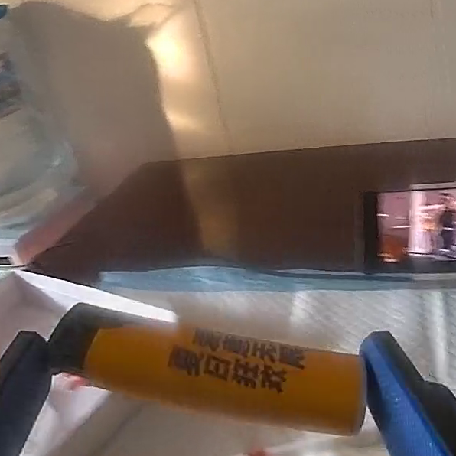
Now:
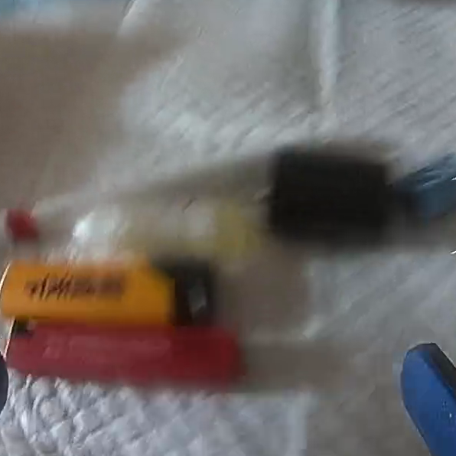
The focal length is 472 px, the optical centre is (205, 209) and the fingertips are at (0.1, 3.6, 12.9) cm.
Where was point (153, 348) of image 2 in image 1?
out of view
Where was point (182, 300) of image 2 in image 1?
out of view
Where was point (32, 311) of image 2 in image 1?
out of view
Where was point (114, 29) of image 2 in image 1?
[286, 319]
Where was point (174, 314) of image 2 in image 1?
out of view
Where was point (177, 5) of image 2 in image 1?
[331, 305]
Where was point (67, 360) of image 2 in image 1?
out of view
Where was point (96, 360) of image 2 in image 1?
out of view
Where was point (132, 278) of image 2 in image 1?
out of view
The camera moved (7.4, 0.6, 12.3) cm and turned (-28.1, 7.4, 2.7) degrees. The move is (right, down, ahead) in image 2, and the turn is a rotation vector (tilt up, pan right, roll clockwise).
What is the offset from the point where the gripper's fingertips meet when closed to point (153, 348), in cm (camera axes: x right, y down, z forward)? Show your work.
Match in image 1: out of view, so can't triangulate
Depth ≈ 13.5 cm
Right of the camera = (x - centre x) · depth / focal length = (153 - 205) · 13.5 / 472 = -1.5 cm
Down from the camera = (y - centre y) · depth / focal length = (348 - 209) · 13.5 / 472 = 4.0 cm
Offset = (right, down, depth) - fingertips = (-1.5, 4.0, 13.5) - (0.1, 3.6, 12.9) = (-1.6, 0.4, 0.6) cm
Between the fingers? yes
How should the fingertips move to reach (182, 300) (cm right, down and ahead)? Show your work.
Match in image 1: out of view, so can't triangulate
Depth ≈ 14.3 cm
Right of the camera = (x - centre x) · depth / focal length = (182 - 205) · 14.3 / 472 = -0.7 cm
Down from the camera = (y - centre y) · depth / focal length = (300 - 209) · 14.3 / 472 = 2.8 cm
Offset = (right, down, depth) - fingertips = (-0.7, 2.8, 14.3) - (0.1, 3.6, 12.9) = (-0.8, -0.8, 1.4) cm
Between the fingers? no
